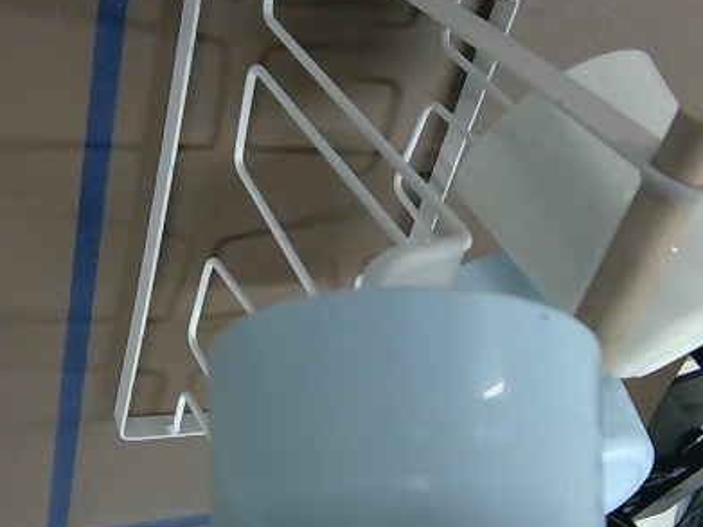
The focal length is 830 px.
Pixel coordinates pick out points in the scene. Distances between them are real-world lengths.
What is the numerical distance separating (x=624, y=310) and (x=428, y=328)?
0.332 ft

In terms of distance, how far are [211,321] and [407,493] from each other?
0.278 m

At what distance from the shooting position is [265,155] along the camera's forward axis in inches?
13.43

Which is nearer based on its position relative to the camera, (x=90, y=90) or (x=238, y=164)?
(x=90, y=90)

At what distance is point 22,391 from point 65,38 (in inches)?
6.26

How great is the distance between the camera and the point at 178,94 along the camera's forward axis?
0.306 meters

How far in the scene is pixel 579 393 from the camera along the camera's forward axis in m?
0.128

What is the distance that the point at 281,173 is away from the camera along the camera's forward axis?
0.349 m

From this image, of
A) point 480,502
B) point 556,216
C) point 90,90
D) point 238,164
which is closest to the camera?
point 480,502

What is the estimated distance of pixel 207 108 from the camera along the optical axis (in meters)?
0.319

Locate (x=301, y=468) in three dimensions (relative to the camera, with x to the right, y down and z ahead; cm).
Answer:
(-0.7, 2.8, 11.4)

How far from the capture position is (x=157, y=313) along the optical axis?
0.364m

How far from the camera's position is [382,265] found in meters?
0.192

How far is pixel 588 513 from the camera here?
0.126 m

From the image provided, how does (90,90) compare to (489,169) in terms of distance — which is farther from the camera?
(90,90)

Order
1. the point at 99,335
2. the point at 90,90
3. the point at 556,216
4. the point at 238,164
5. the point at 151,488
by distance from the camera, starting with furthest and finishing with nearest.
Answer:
the point at 151,488, the point at 99,335, the point at 238,164, the point at 90,90, the point at 556,216

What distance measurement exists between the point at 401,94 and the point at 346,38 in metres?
0.037

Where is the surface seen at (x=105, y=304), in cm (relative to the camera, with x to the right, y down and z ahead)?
(-10.5, 1.8, 35.1)

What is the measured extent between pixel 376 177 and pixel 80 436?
184mm

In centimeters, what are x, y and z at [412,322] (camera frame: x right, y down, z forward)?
(0.8, 0.8, 11.5)

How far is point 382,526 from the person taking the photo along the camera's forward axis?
0.109 meters

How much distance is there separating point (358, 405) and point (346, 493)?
1.2cm
